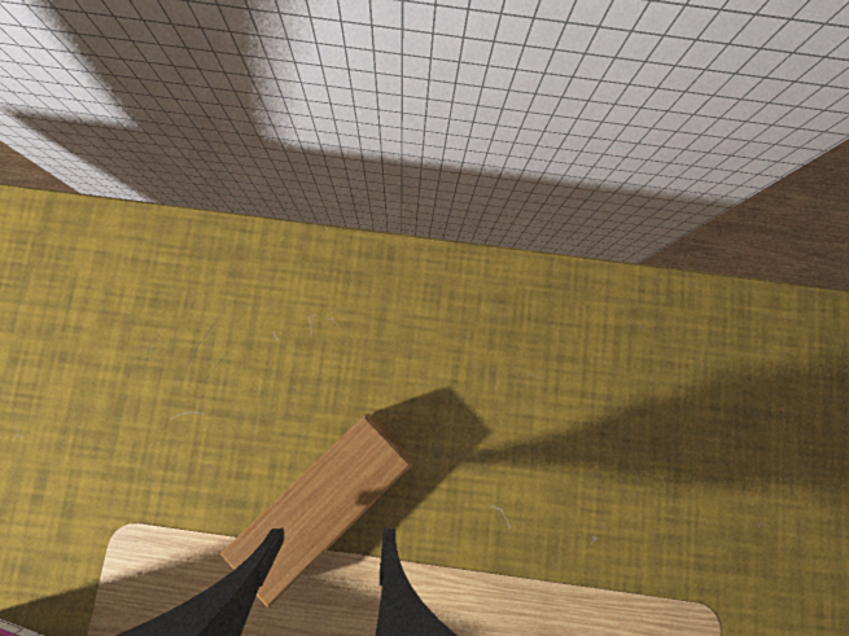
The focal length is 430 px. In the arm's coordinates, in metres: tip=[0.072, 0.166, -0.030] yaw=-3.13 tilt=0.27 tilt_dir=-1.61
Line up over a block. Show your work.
Block: at (323, 504)
Where the gripper would land: (341, 519)
Error right in the image ≈ -0.008 m
Error up in the image ≈ 0.006 m
Image right, in the arm's axes = (cos(yaw), sin(yaw)) = (cos(-3.13), sin(-3.13)) = (-1.000, -0.012)
Image up, in the arm's axes = (-sin(yaw), cos(yaw)) = (0.012, -1.000)
Move = error right * image right + error up * image up = -0.008 * (-1.000, -0.012) + 0.006 * (0.012, -1.000) = (0.008, -0.006) m
Goal = tip + move = (0.072, 0.166) + (0.008, -0.006) = (0.080, 0.160) m
Length of the move = sqrt(0.008^2 + (-0.006)^2) = 0.010 m
Lined up already (within 0.02 m)? 0.010 < 0.02, so yes
